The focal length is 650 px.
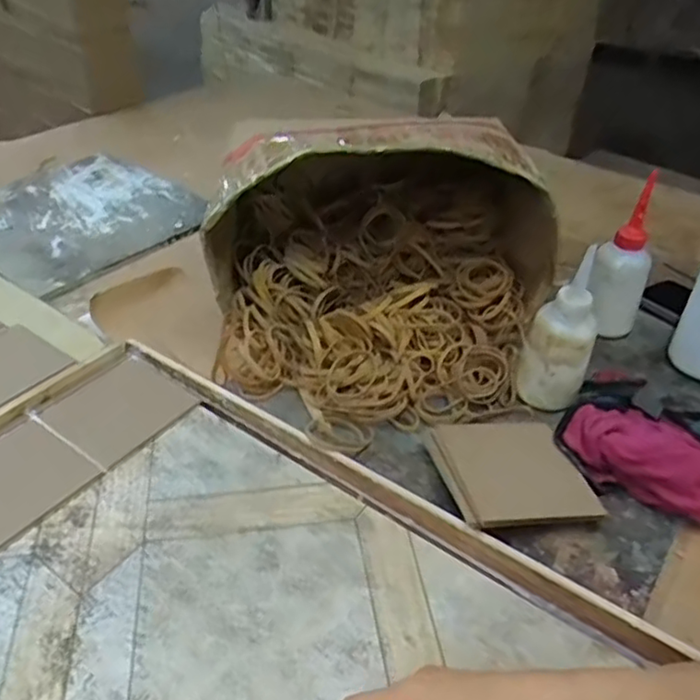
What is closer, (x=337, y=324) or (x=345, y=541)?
(x=345, y=541)

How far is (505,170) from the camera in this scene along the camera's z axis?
0.55m

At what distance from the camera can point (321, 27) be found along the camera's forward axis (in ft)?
6.16

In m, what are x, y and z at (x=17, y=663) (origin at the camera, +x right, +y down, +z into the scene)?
(-0.211, 0.199, 0.413)

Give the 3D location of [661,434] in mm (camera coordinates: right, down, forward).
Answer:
(259, 70, 539)

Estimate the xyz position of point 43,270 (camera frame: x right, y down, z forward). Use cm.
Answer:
(-36.3, -9.5, 77.0)

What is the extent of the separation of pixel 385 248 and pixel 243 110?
25.74 inches

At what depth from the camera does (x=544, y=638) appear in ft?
1.43

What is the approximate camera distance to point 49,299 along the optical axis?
0.74m

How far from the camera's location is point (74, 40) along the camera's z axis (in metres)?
1.09

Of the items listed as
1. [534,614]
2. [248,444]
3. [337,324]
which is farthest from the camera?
[337,324]

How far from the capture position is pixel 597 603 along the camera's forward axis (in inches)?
16.99

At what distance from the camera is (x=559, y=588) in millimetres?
444

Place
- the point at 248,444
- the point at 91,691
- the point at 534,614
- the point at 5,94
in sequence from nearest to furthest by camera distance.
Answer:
the point at 91,691 → the point at 534,614 → the point at 248,444 → the point at 5,94

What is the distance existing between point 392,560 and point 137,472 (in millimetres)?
221

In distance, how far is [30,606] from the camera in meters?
0.44

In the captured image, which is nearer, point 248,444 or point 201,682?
point 201,682

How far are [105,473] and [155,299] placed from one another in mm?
247

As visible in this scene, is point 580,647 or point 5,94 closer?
point 580,647

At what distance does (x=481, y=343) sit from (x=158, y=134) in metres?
0.76

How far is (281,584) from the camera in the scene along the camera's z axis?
463 millimetres

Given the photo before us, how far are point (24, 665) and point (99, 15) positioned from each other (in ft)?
3.43

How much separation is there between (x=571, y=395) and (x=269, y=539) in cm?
29.4
